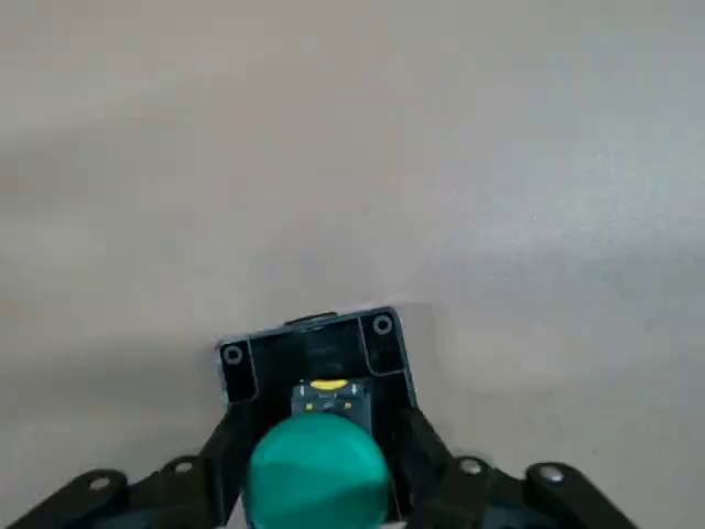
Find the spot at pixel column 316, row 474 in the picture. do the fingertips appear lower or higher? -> Higher.
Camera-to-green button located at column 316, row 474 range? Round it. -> 5 inches.
